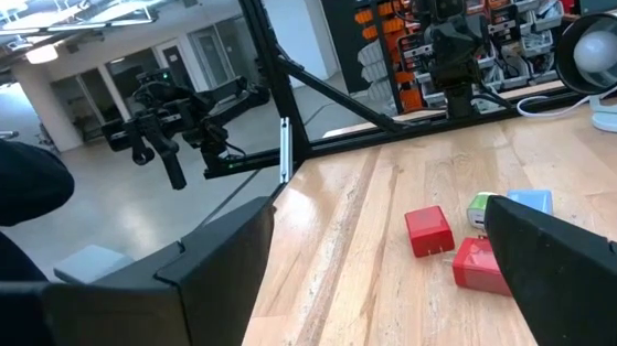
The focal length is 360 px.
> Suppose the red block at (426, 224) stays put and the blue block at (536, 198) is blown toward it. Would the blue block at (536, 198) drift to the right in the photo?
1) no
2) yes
1
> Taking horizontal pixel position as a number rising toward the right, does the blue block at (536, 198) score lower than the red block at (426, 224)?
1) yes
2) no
2
